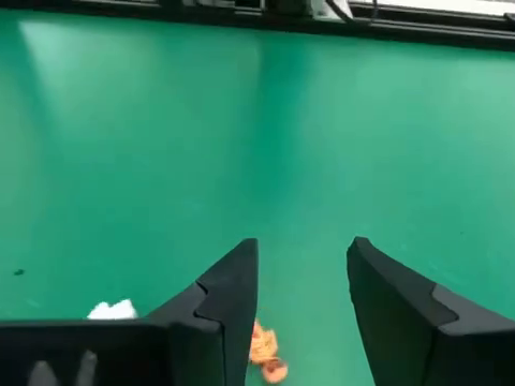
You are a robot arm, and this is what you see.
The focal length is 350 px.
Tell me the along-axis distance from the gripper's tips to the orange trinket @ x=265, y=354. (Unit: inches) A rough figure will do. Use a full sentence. Along where the gripper points, the separation between its tips and the orange trinket @ x=265, y=354 is 2 in.
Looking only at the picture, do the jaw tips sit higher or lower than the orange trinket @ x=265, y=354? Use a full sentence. In the picture, the jaw tips appear higher than the orange trinket @ x=265, y=354.
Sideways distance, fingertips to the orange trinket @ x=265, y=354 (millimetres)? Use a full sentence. Relative to the jaws, the side-to-side position of the orange trinket @ x=265, y=354 is 14 mm left.
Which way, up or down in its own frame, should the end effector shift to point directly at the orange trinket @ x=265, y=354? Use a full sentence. To aim directly at the orange trinket @ x=265, y=354, the end effector must shift, in its own frame, down.
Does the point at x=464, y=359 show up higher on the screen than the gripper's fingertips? No.
